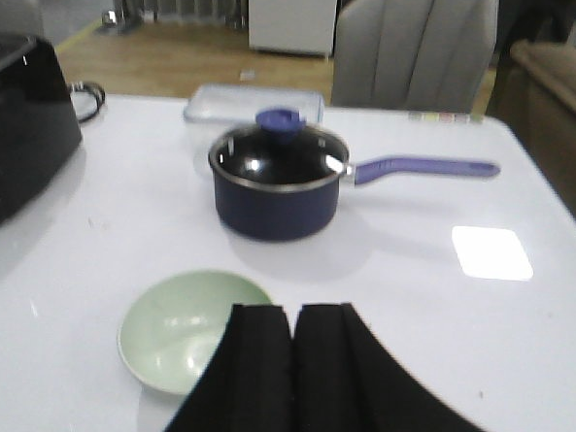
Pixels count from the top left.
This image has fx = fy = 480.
- Estimate how far from the lens the point at column 7, row 340 is. Use inches.
- 18.1 inches
- What's the camera's distance to the point at column 553, row 306? Use inches.
- 20.8 inches
- Depth-wise, which is further back, the point at column 564, row 414 or the point at column 496, row 218?
- the point at column 496, row 218
- Does the point at column 423, row 61 or the point at column 122, row 341 sit farther from the camera?
- the point at column 423, row 61
- Is the point at column 568, row 256 in excess of 40 inches from the lens? (yes/no)
- no
- Estimate the real-world distance between the point at column 553, row 306 and the point at column 122, row 341. Use inches.
- 17.5 inches
